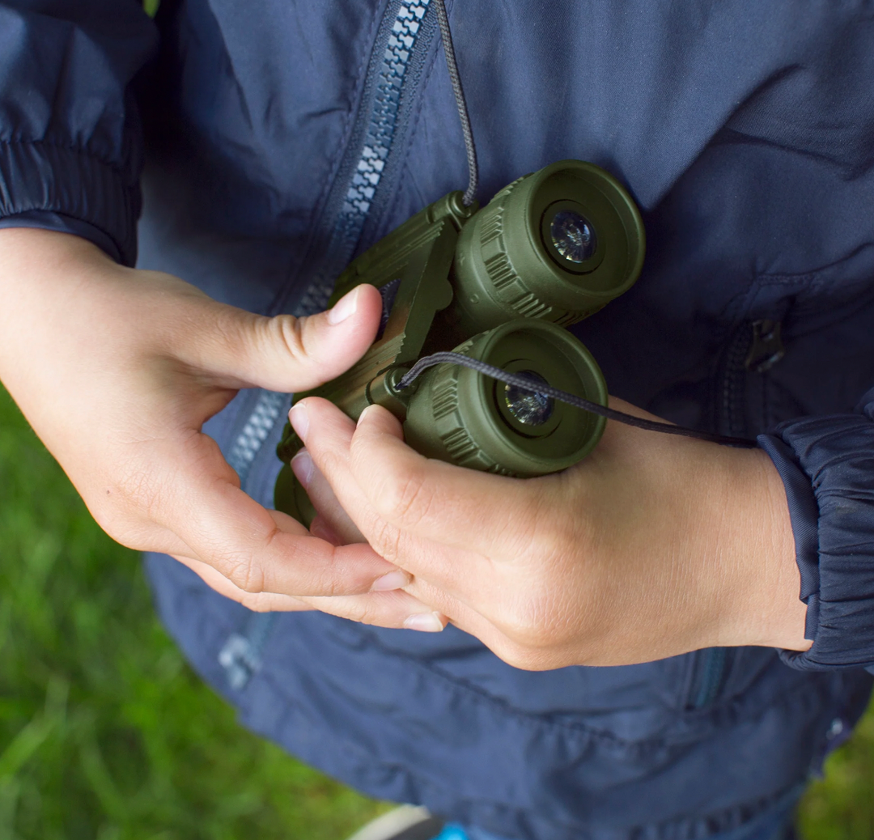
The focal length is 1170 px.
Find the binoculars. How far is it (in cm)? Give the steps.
Location: (490, 323)
Edge pixels: (308, 524), (615, 181)
Span in the image = √((615 - 308)² + (524 - 181)²) = 460 px
Actual span ≈ 9.6 cm
Distance = focal length × actual span / span in the image = 1170 × 9.6 / 460 = 24.4 cm
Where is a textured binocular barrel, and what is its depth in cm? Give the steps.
Location: (505, 409)
Edge pixels: (404, 430), (603, 381)
Span in the image = √((603 - 404)² + (430 - 381)²) = 205 px
Actual span ≈ 4.1 cm
Distance = focal length × actual span / span in the image = 1170 × 4.1 / 205 = 23.4 cm
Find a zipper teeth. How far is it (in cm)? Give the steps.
Location: (318, 294)
Edge pixels: (229, 682), (413, 0)
Span in the image = √((413 - 229)² + (682 - 0)²) = 706 px
Actual span ≈ 17.2 cm
Distance = focal length × actual span / span in the image = 1170 × 17.2 / 706 = 28.5 cm
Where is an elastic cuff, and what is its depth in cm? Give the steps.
Location: (800, 525)
Edge pixels: (778, 438), (815, 637)
Span in the image = √((815 - 778)² + (637 - 438)²) = 202 px
Actual span ≈ 4.3 cm
Distance = focal length × actual span / span in the image = 1170 × 4.3 / 202 = 24.9 cm
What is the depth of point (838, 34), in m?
0.23
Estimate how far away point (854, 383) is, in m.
0.30
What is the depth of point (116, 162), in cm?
27.8
